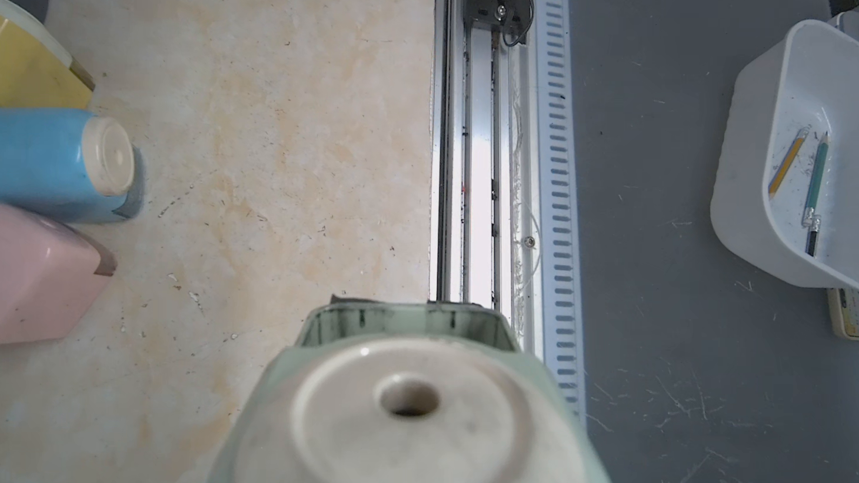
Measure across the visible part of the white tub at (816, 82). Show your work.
True span ~ 25.0 cm
Opposite edges: (803, 285), (831, 26)
Span in pixels = sqrt((831 - 803)**2 + (285 - 26)**2) = 261 px
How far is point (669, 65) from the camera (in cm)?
43.6
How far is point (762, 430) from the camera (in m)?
0.372
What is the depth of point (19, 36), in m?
0.245
